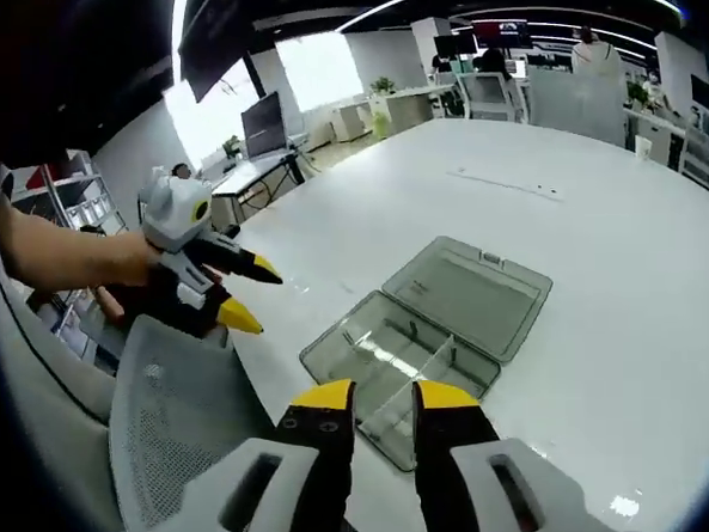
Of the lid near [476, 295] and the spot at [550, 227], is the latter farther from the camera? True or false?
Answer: True.
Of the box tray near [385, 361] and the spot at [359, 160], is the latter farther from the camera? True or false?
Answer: True.
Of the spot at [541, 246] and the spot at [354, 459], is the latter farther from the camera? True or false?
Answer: False.
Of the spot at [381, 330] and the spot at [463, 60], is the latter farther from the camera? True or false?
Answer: True.
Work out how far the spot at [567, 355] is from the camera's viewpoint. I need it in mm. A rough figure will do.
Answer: Around 178 millimetres.
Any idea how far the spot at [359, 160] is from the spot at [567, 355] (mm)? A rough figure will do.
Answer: Around 831 millimetres.
